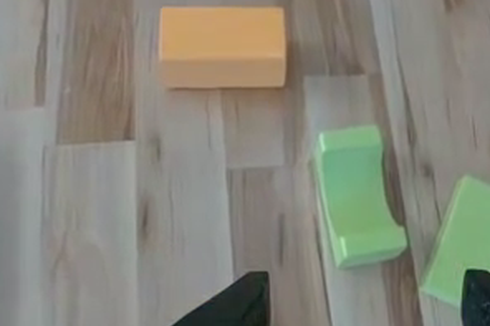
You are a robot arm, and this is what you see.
**Question:** Suppose the picture is spun 180°: on which side of the small yellow-green cuboid block at (x=366, y=235) does the orange block at (x=224, y=43) land, left or right?
**Answer:** Right

**Question:** In photo terms, if a rope tied to the small yellow-green cuboid block at (x=366, y=235) is pulled leftwards, does the small yellow-green cuboid block at (x=366, y=235) move away from the centre or toward the centre?
**Answer:** Toward the centre

